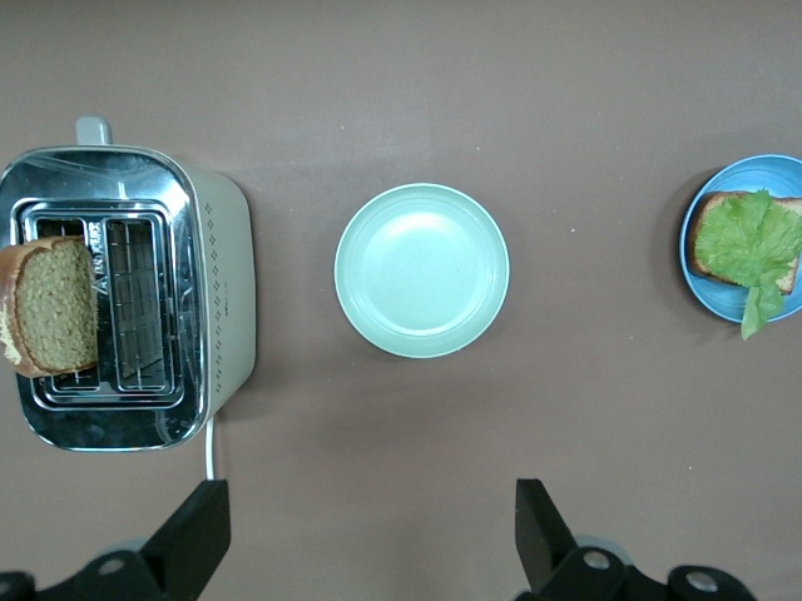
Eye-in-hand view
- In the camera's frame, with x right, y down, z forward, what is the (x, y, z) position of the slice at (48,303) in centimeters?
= -26.5, -0.2, 35.8
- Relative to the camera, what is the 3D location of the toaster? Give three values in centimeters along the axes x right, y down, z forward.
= -19.0, -6.4, 38.0
